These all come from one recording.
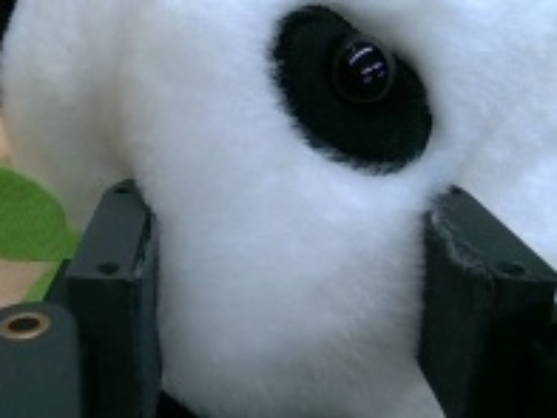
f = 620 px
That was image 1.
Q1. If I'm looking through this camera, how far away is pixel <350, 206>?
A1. about 8 centimetres

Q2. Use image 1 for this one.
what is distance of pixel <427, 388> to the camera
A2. about 9 centimetres

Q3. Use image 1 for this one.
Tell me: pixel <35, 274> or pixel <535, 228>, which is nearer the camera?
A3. pixel <535, 228>

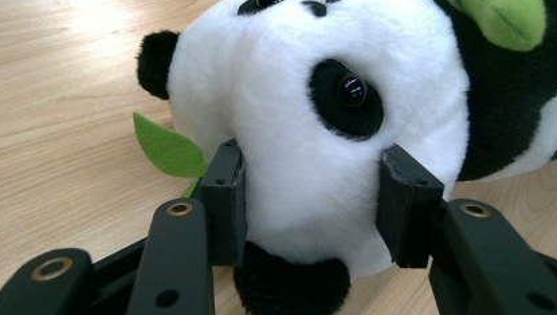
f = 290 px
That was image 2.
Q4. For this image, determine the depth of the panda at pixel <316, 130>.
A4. about 8 centimetres

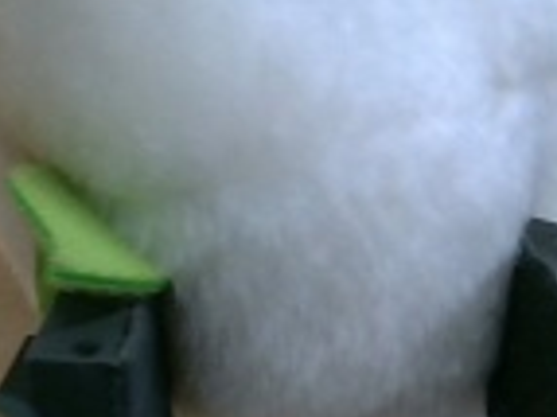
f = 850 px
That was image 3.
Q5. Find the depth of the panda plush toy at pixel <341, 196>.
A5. about 10 centimetres

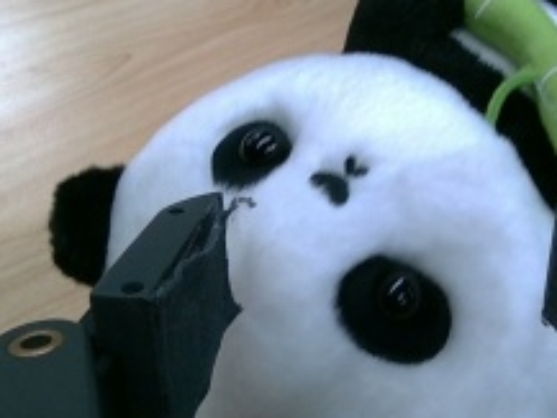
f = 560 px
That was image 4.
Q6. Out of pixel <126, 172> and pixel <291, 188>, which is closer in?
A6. pixel <291, 188>

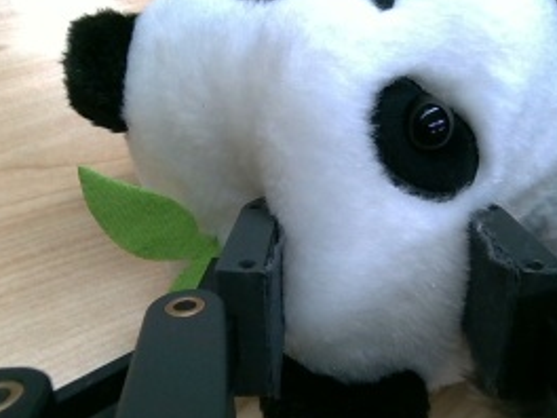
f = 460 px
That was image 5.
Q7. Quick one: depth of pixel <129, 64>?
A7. about 11 centimetres

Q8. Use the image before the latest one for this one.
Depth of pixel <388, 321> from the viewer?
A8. about 12 centimetres

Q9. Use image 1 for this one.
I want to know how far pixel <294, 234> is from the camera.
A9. about 8 centimetres

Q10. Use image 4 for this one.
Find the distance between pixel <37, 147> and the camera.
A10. about 25 centimetres

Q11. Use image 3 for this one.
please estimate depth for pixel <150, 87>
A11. about 10 centimetres

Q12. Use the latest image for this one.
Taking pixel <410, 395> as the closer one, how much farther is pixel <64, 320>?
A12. about 6 centimetres

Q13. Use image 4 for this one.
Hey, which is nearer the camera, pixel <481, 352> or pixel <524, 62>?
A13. pixel <481, 352>

